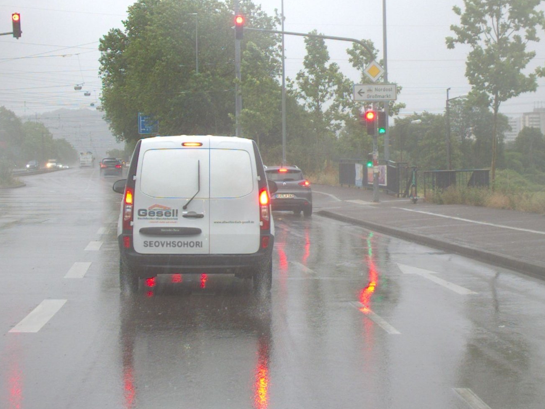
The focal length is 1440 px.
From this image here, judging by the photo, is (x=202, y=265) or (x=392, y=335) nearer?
(x=202, y=265)

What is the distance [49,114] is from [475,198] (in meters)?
28.0

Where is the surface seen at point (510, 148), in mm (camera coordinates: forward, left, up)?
(44365, -7347, 1712)

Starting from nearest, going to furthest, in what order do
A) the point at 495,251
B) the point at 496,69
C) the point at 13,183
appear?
the point at 495,251 < the point at 496,69 < the point at 13,183

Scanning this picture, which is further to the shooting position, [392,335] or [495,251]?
[392,335]

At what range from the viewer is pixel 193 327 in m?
15.7

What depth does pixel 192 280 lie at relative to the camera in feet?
51.7

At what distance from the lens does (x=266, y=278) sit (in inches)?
641

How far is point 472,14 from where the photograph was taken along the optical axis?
1748 inches

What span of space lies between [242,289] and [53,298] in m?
2.04

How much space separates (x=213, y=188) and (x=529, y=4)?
2976cm

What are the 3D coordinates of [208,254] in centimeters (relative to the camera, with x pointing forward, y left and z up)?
(1568, 70, -54)

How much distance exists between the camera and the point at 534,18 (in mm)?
43878

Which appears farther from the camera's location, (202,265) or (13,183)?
(13,183)

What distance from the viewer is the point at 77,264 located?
51.3 ft

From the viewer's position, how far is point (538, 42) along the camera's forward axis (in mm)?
45165

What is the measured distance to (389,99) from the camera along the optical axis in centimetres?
5057

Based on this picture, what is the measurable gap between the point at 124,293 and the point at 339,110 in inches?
2502

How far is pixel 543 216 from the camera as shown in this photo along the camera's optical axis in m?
32.3

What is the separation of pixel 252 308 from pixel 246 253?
0.59m

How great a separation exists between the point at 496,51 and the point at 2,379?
35.8 metres

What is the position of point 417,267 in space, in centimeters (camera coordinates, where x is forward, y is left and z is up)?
(5034, -505, -220)

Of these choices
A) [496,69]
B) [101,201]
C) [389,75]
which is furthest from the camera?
[389,75]
